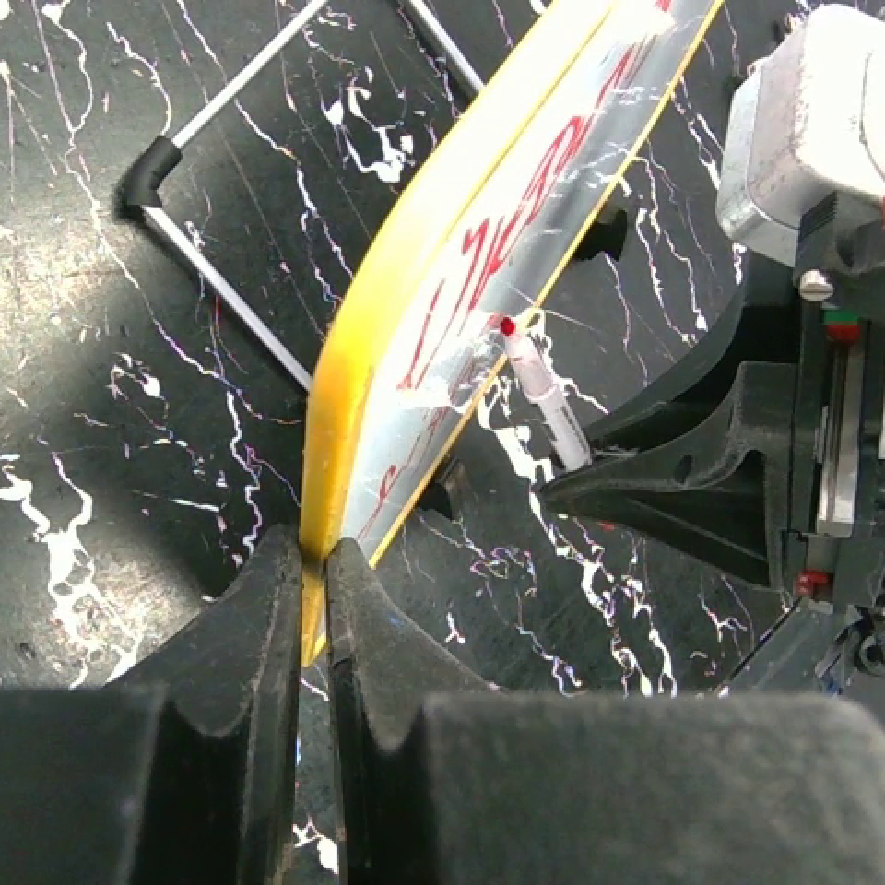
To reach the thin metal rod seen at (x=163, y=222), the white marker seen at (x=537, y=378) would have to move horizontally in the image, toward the left.
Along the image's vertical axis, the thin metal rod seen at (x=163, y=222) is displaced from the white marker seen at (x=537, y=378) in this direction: up.
